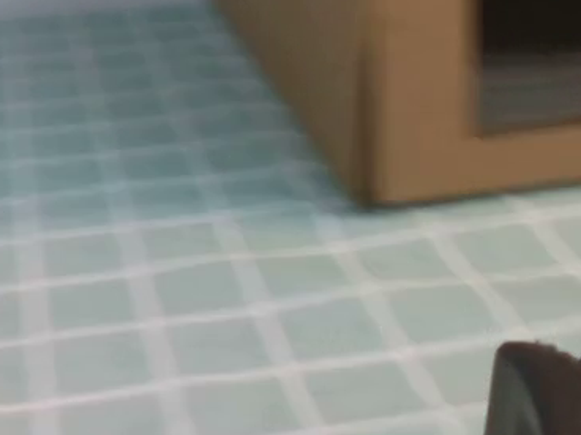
est. distance point (2, 431) to point (330, 197) (inches) ... 8.1
distance from point (224, 115) to point (365, 300) (inches) ... 7.3
depth reading for point (330, 197) (inches) ... 18.6
farther target (point (365, 300), point (224, 115)) ... point (224, 115)
